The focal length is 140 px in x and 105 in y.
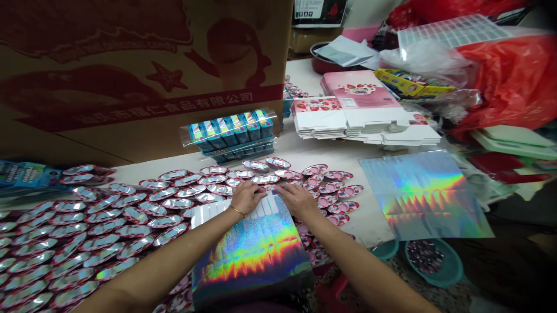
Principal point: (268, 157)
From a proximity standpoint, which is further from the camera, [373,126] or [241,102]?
[373,126]

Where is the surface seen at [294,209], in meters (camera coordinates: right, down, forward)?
(0.062, 0.166, 0.331)

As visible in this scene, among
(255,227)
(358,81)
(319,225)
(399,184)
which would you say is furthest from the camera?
(358,81)

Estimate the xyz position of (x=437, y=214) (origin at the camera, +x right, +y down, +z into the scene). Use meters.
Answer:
(0.541, 0.241, 0.439)

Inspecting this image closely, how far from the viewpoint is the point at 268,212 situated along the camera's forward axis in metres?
0.378

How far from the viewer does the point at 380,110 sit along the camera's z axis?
43.4 centimetres

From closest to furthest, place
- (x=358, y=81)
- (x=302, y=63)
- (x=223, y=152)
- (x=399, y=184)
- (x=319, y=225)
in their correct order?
1. (x=319, y=225)
2. (x=223, y=152)
3. (x=399, y=184)
4. (x=358, y=81)
5. (x=302, y=63)

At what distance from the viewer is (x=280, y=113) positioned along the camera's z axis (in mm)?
446

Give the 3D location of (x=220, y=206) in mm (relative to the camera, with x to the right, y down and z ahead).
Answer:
(-134, 181, 384)

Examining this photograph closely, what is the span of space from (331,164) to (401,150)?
10.47 inches

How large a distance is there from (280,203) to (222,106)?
38.6cm

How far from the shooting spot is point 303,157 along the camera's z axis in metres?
0.545

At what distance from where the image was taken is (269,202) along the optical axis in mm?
390

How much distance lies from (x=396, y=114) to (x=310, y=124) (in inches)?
10.58

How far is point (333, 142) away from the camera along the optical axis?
57.4 centimetres

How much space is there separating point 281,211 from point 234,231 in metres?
0.135

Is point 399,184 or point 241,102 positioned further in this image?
point 399,184

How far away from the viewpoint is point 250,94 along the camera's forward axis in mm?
344

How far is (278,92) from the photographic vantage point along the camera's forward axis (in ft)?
1.163

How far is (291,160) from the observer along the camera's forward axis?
53.7 centimetres

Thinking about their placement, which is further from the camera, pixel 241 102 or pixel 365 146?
pixel 365 146

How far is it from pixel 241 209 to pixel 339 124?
418 mm

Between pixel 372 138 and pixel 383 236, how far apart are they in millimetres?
401
